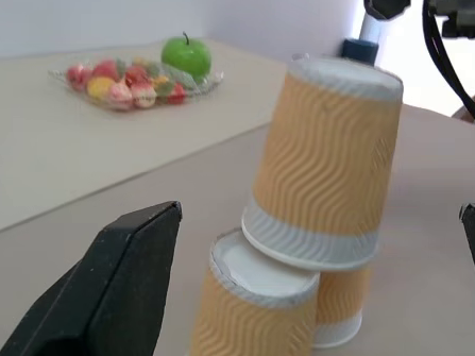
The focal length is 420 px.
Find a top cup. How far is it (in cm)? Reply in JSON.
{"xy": [311, 216], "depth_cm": 17.9}
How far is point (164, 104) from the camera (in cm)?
58.0
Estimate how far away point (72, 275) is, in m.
0.067
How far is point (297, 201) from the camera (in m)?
0.178
